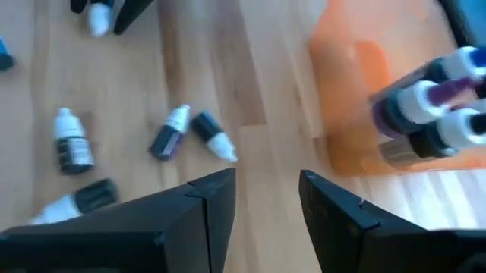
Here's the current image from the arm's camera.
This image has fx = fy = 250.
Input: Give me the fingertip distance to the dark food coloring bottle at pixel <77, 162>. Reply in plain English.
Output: The gap from the gripper tips to the dark food coloring bottle at pixel <77, 162> is around 13.6 cm.
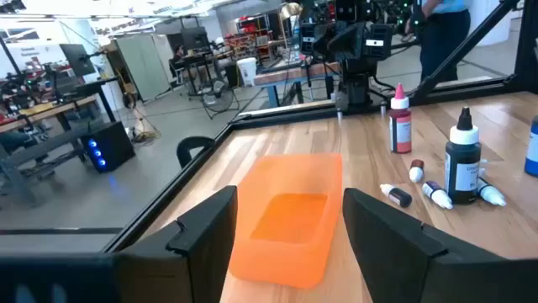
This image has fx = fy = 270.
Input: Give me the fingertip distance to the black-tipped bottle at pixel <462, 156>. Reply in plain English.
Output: The gap from the gripper tips to the black-tipped bottle at pixel <462, 156> is around 29.0 cm.
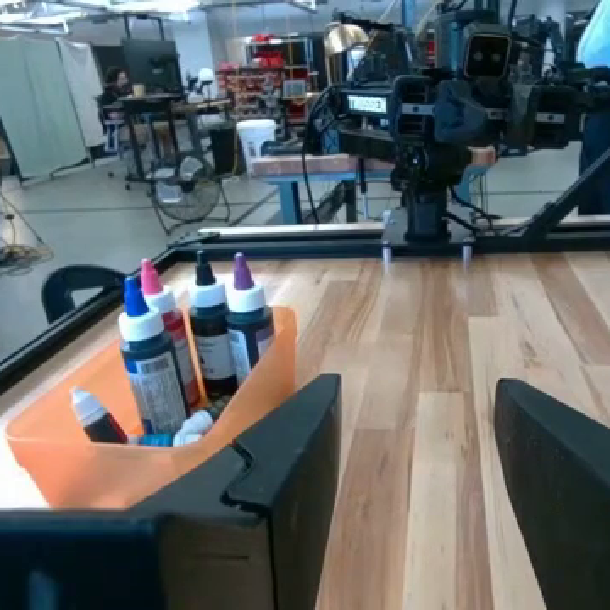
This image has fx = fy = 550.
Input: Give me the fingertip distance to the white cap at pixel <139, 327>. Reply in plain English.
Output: The gap from the gripper tips to the white cap at pixel <139, 327> is around 30.7 cm.
